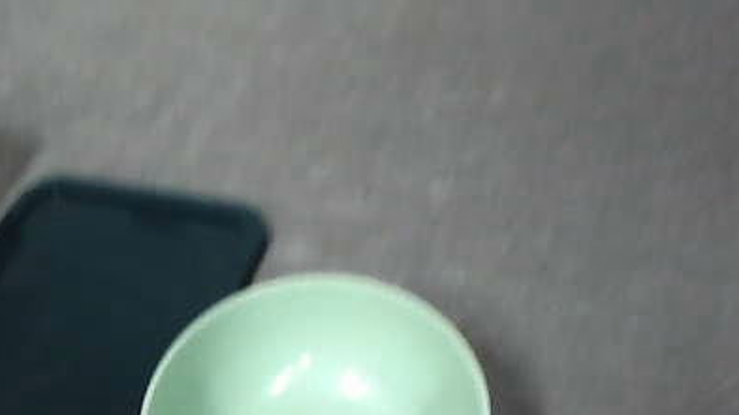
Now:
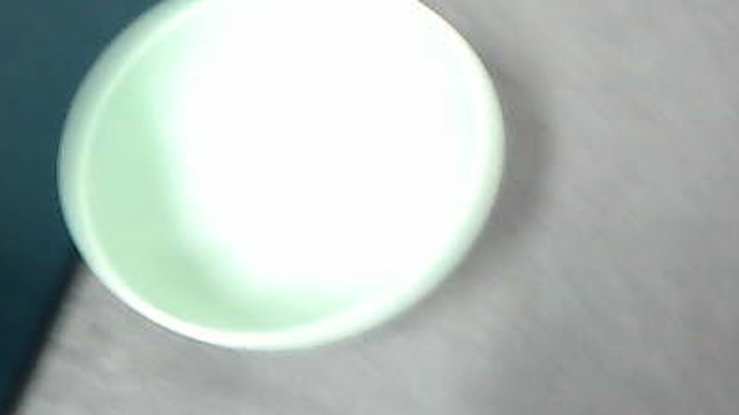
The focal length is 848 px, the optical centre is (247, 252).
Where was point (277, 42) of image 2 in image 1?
[308, 329]
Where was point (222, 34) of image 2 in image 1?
[265, 322]
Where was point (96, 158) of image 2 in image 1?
out of view
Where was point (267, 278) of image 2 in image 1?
out of view
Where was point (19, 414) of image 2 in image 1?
out of view
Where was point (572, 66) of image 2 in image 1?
[550, 361]
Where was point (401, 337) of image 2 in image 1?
out of view
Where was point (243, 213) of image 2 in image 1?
out of view
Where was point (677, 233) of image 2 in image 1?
out of view
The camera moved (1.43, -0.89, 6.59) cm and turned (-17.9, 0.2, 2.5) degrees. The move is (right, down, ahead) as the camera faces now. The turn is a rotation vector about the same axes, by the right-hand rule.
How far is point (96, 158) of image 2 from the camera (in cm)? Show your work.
In image 1: out of view, so can't triangulate
Depth by eye ≈ 28.8 cm
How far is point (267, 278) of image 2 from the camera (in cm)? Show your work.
In image 1: out of view, so can't triangulate
Depth by eye ≈ 31.3 cm
